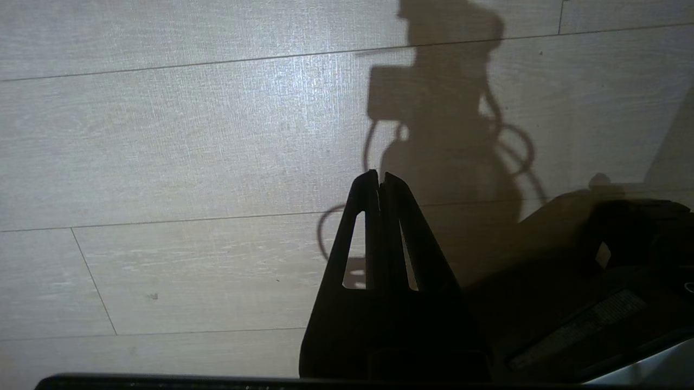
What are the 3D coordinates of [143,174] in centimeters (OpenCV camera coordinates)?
(-26.7, -3.0, 45.8)

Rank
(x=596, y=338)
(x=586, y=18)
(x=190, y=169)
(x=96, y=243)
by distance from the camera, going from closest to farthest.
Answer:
(x=596, y=338)
(x=586, y=18)
(x=190, y=169)
(x=96, y=243)

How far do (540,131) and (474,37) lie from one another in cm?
14.0

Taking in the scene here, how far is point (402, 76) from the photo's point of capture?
405 mm

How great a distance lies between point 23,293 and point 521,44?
780mm

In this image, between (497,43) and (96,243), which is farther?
(96,243)

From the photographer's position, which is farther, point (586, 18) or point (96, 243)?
point (96, 243)

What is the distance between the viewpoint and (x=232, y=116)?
1.397 ft

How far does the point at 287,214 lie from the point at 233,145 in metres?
0.11

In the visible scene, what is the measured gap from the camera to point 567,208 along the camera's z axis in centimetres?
46.3

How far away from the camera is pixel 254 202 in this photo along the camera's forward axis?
469mm

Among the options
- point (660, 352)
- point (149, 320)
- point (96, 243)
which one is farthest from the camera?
point (149, 320)

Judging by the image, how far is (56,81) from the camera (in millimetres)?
416

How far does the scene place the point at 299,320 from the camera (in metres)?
0.55

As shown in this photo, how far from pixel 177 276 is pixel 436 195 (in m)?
0.39

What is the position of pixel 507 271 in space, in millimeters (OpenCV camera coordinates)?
(227, 105, 500)

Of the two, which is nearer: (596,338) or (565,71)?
(596,338)

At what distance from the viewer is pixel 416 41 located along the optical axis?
39.1cm

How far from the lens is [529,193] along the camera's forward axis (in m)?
0.46

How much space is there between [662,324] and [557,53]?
0.953 ft

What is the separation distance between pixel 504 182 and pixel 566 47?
0.541 ft

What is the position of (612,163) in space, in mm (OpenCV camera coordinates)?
(331, -42, 439)

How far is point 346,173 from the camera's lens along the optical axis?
450 millimetres
